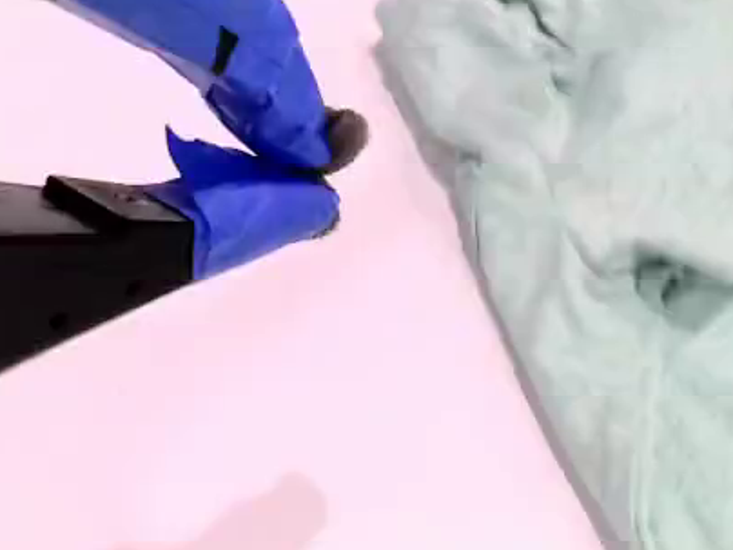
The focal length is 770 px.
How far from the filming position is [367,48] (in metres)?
0.289

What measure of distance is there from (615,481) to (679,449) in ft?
0.055

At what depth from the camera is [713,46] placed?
22.4cm

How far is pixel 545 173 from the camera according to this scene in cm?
20.9

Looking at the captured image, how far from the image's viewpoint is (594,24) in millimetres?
242

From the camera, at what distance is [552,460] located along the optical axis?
7.17 inches

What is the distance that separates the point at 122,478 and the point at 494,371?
3.72 inches

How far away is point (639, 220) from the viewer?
7.62 inches

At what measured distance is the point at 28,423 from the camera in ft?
0.710

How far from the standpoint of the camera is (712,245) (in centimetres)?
18.2

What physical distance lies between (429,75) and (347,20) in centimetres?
8.1

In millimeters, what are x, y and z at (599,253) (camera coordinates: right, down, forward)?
(58, -6, 193)

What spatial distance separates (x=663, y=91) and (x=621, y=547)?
0.133m

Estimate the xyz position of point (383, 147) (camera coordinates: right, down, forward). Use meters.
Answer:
(0.006, -0.047, 0.254)

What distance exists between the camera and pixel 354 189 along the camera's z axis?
0.246 m

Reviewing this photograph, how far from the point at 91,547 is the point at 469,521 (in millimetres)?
86

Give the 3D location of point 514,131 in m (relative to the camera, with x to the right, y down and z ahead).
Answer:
(0.042, -0.045, 0.216)
